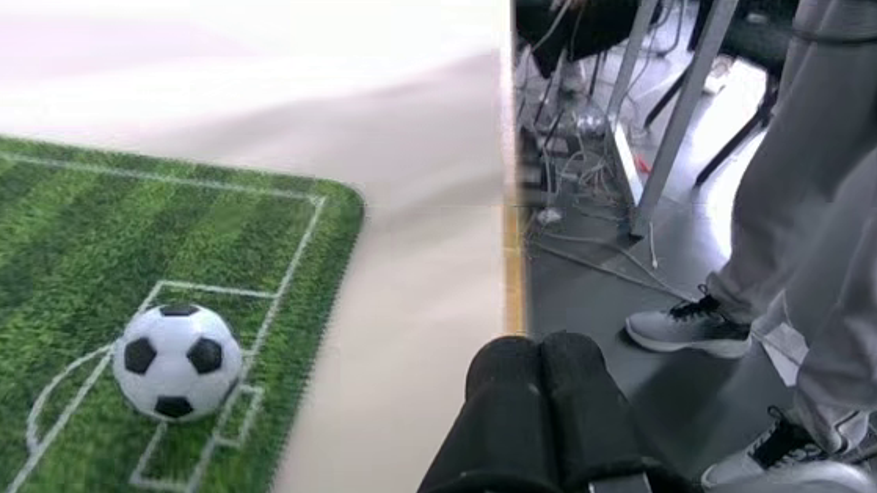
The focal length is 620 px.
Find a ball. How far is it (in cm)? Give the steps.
Position in the image: (174, 361)
Edge pixels: (151, 308), (204, 415)
Apparent span = sqrt((204 - 151)**2 + (415 - 308)**2) = 119 px
Real span ~ 2.4 cm
Depth = focal length * real span / apparent span = 620 * 2.4 / 119 = 12.5 cm
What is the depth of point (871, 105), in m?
0.802
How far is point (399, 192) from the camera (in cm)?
21.1
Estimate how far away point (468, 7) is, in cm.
39.8
